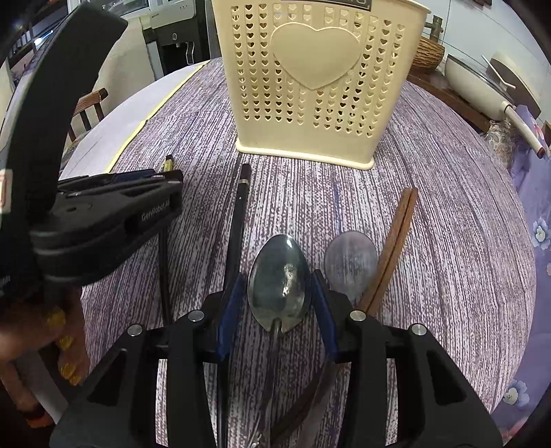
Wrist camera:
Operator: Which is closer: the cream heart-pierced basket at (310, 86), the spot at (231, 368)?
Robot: The spot at (231, 368).
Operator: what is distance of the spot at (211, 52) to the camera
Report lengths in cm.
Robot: It's 54.3 centimetres away.
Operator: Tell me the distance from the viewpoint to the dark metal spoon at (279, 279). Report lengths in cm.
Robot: 10.8 centimetres.
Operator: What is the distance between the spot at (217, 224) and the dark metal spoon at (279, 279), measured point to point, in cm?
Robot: My estimate is 6.4 centimetres.
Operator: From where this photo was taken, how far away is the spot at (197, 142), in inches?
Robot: 7.8 inches or so.
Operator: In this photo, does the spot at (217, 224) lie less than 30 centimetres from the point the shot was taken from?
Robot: yes
